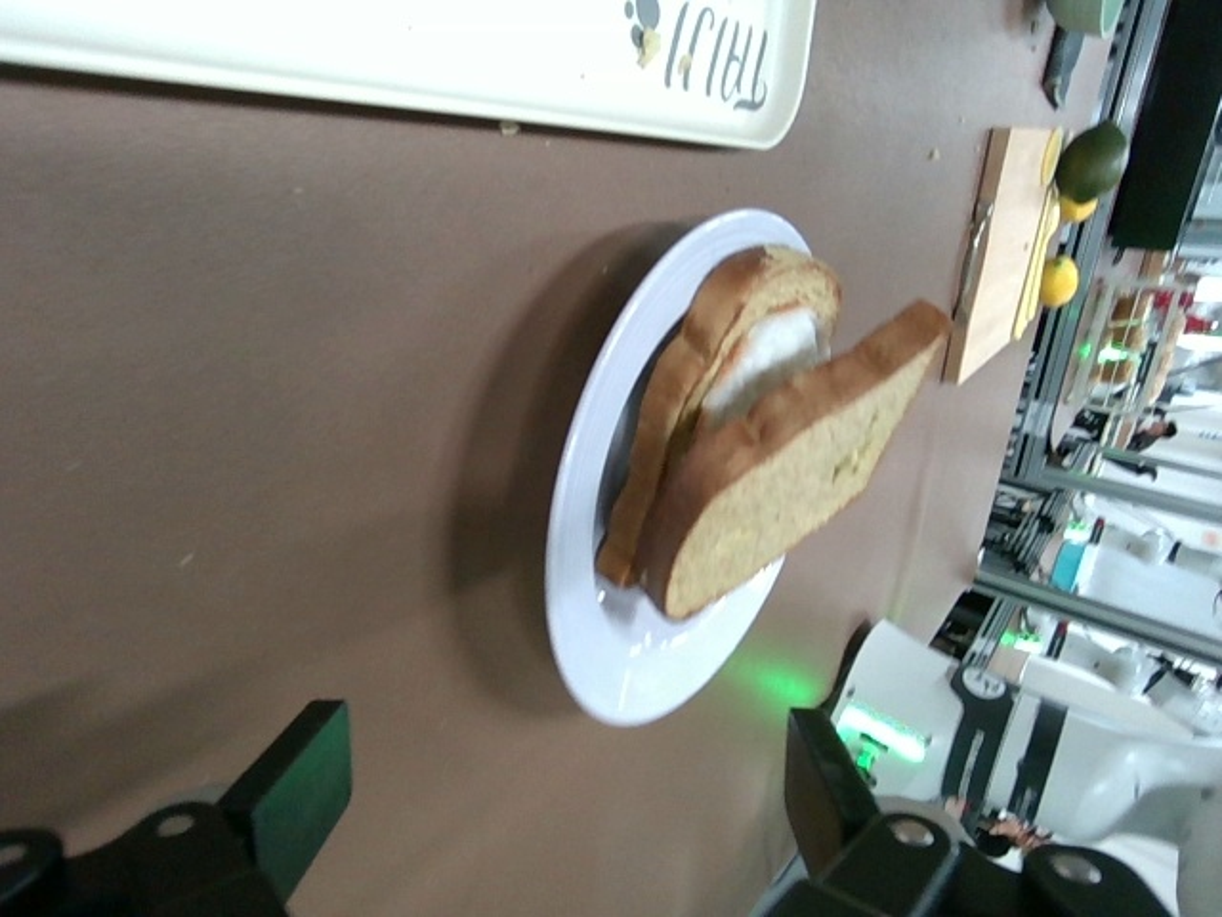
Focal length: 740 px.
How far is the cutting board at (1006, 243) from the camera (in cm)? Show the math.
Actual size ≈ 23.7 cm
Edges: (984, 364), (1029, 128)
Size in pixels = sqrt((1029 - 984)^2 + (364 - 128)^2) = 240 px
Depth = focal length * actual size / size in pixels = 740 * 23.7 / 240 = 73.1 cm
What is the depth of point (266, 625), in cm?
19.7
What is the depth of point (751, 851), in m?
0.625
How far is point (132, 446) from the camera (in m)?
0.159
